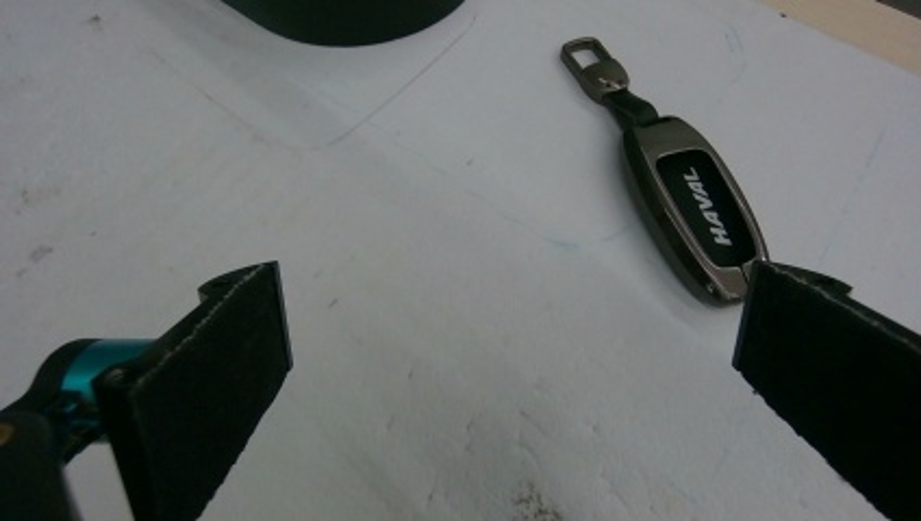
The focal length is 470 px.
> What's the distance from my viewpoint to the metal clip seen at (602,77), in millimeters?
Approximately 228 mm.
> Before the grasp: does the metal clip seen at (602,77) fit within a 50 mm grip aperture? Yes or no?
yes
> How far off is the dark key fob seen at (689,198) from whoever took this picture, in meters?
0.190 m, roughly.
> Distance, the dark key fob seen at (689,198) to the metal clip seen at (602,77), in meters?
roughly 0.079 m
